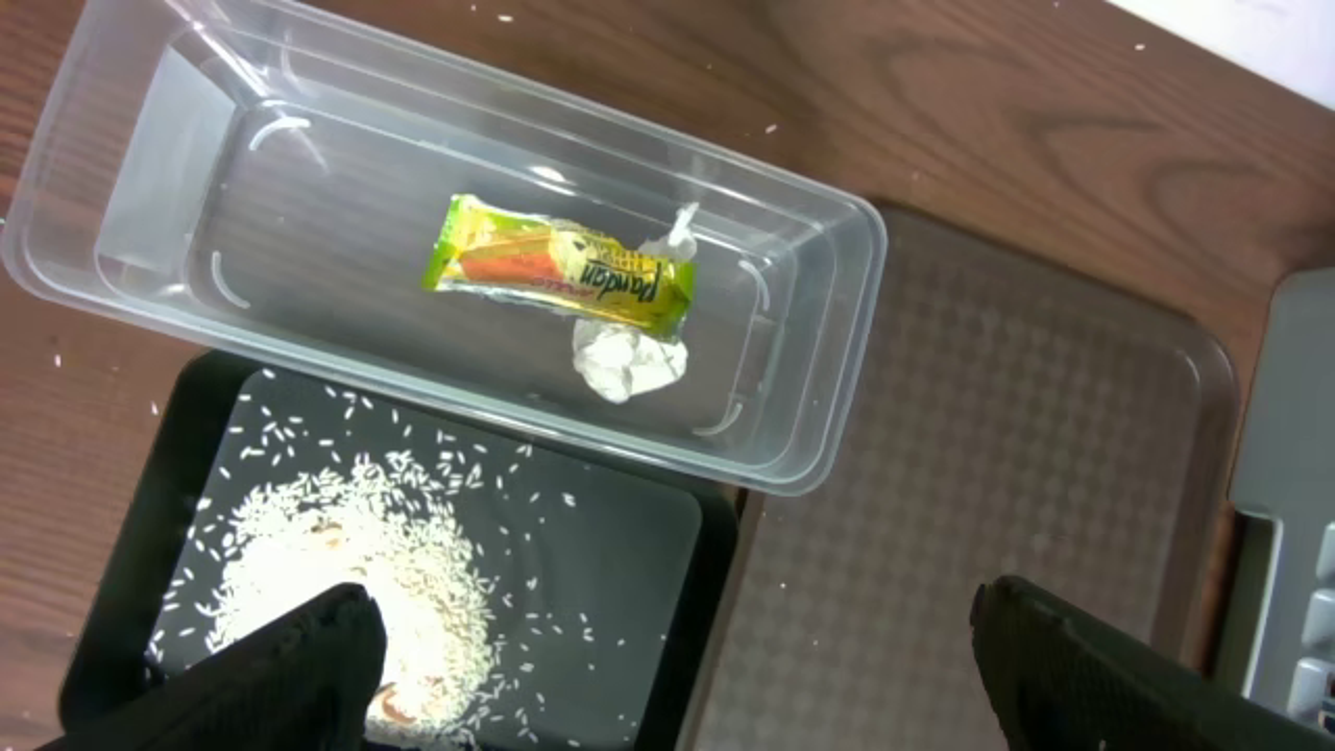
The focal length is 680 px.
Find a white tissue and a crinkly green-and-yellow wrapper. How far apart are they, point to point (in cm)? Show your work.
White tissue: at (628, 364), depth ≈ 34.4 cm
Crinkly green-and-yellow wrapper: at (512, 257), depth ≈ 33.6 cm
Difference in the image plane ≈ 7.8 cm
Depth difference = 34.4 − 33.6 = 0.8 cm
Total distance = √(difference in the image plane² + depth difference²) = √(7.8² + 0.8²) = 7.8 cm
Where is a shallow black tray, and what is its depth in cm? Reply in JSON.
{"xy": [614, 708], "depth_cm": 36.7}
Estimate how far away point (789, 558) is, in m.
0.386
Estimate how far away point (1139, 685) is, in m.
0.064
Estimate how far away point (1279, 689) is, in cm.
37.5
